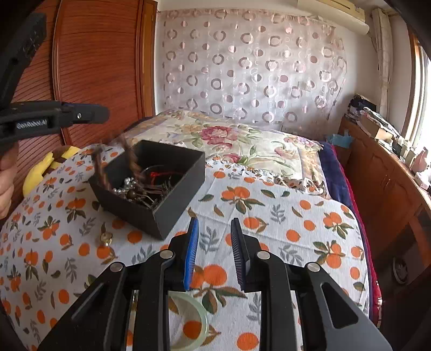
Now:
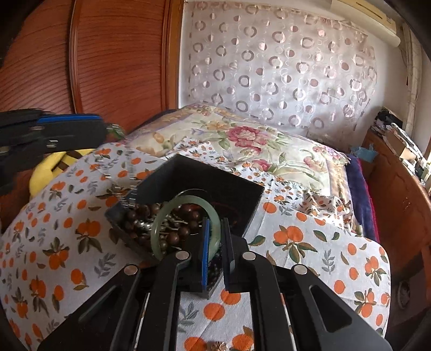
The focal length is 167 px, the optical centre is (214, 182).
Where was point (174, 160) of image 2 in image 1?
[140, 144]
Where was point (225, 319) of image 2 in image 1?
hidden
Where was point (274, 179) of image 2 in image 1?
[244, 169]
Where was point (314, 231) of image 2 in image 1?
[262, 190]
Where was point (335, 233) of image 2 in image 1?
[285, 192]
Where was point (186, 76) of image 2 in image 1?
[161, 84]
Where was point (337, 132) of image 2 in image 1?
[311, 124]
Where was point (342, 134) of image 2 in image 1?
[316, 125]
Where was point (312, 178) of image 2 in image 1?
[283, 165]
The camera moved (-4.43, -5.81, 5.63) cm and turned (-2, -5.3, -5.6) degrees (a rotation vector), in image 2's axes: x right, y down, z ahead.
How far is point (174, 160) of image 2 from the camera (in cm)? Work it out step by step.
Same point in image 1: (140, 144)
Lens distortion: too large to triangulate
Estimated depth ≈ 22.0 cm
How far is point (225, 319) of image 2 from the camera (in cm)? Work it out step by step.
Same point in image 1: hidden, so can't triangulate
Estimated depth ≈ 12.2 cm
